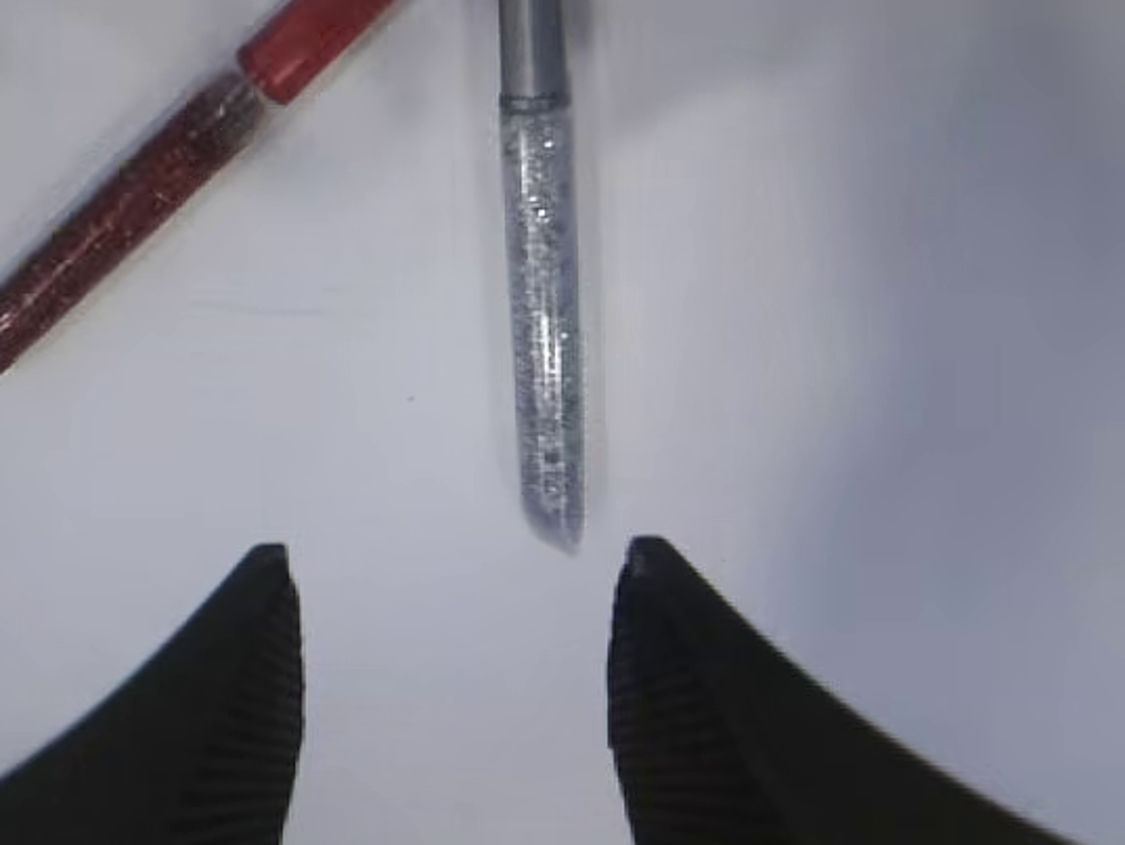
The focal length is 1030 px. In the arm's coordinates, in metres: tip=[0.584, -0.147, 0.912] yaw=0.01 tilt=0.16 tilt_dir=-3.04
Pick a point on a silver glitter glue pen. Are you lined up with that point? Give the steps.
Silver glitter glue pen: pixel (535, 91)
Spot straight below the gripper: (516, 269)
Gap right in the picture ~ 0.002 m
Gap up in the picture ~ 0.036 m
Picture right, in the arm's axes = (cos(yaw), sin(yaw)) = (cos(0.01), sin(0.01)) = (1.000, 0.010)
Picture up, in the arm's axes = (-sin(yaw), cos(yaw)) = (-0.010, 1.000)
Move = gap right * picture right + gap up * picture up = 0.002 * (1.000, 0.010) + 0.036 * (-0.010, 1.000) = (0.002, 0.036) m
Target = tip + move = (0.584, -0.147) + (0.002, 0.036) = (0.586, -0.111) m
Length of the move = sqrt(0.002**2 + 0.036**2) = 0.036 m
Lined up (within 0.02 m)? 0.036 >= 0.02, so no
